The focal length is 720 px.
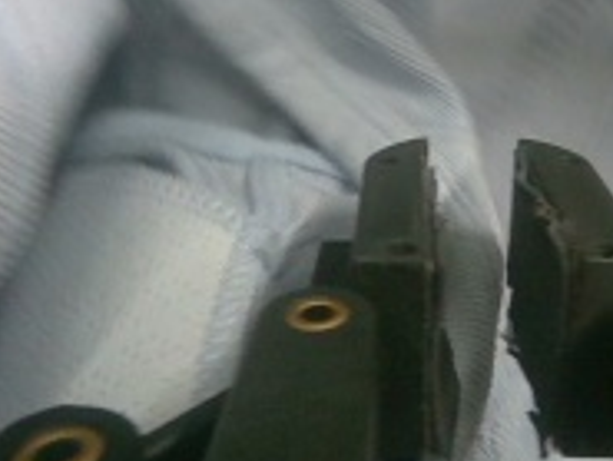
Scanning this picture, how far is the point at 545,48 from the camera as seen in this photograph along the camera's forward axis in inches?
8.34

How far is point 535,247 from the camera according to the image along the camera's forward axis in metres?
0.085

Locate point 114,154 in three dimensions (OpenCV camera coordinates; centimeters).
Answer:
(-3.6, -1.5, 14.4)

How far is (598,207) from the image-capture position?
0.083 m

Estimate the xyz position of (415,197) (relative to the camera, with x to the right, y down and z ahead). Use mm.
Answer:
(14, -4, 89)

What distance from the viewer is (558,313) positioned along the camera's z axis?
76 mm

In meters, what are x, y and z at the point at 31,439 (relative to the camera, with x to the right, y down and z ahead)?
(-0.021, 0.016, 0.061)

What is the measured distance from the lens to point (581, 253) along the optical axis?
7.4 centimetres

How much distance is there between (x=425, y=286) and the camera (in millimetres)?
76

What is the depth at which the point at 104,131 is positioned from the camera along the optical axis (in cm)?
14.5

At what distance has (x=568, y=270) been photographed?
74 mm

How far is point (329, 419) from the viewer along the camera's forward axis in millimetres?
60
